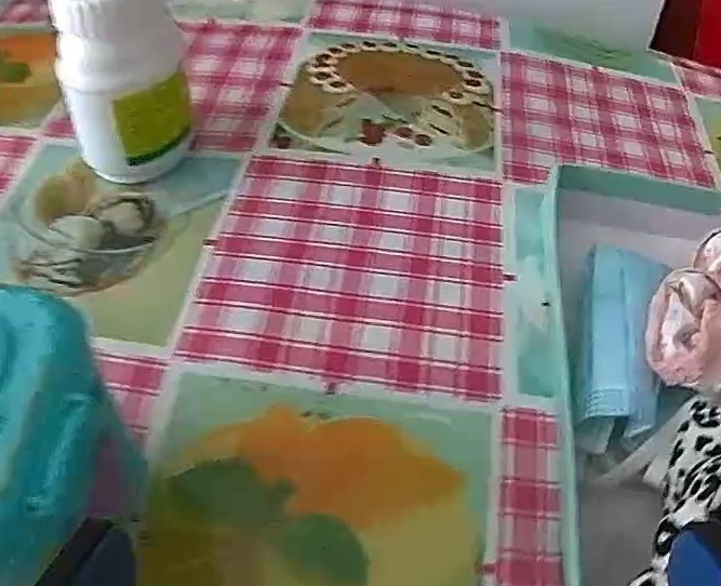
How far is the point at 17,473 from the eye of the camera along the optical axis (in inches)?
4.87

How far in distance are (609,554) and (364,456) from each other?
0.292 ft

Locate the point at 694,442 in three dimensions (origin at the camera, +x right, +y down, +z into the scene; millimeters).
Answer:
(95, 42, 168)

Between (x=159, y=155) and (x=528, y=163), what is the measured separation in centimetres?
18.0

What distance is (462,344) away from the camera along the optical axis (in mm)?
251

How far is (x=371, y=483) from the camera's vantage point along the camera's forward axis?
0.21 meters

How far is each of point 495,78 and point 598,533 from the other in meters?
0.27

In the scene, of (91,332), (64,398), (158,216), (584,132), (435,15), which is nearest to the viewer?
(64,398)

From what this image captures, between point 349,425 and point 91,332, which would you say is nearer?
point 349,425

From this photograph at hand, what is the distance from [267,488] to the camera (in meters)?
0.21

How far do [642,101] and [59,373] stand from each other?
360 mm

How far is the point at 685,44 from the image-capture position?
49.2cm

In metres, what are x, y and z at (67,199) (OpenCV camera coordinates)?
(-0.143, -0.047, 0.299)

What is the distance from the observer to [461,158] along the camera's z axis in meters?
0.32

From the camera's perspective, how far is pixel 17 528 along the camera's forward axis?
11.9 centimetres

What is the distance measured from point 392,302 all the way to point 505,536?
103 millimetres

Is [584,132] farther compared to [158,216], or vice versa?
[584,132]

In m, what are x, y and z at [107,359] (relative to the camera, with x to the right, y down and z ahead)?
(-0.098, 0.024, 0.242)

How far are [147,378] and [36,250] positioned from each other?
9.6 cm

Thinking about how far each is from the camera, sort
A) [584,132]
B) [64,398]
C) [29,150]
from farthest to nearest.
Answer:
1. [584,132]
2. [29,150]
3. [64,398]

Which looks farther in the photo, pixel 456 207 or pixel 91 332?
pixel 456 207

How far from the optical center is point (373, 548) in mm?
199

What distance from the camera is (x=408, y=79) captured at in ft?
1.20
